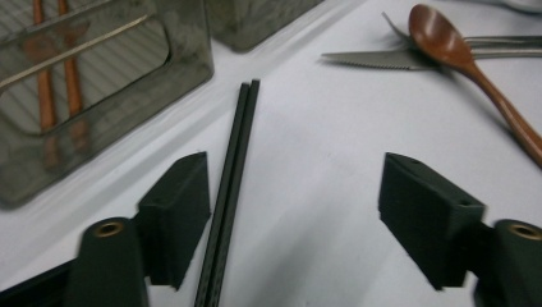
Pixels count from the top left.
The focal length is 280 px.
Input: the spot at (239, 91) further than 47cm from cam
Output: no
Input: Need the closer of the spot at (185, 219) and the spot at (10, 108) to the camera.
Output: the spot at (185, 219)
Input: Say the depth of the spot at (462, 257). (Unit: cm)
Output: 6.7cm
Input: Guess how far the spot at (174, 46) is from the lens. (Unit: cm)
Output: 16.3cm
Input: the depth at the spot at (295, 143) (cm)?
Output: 17.8cm
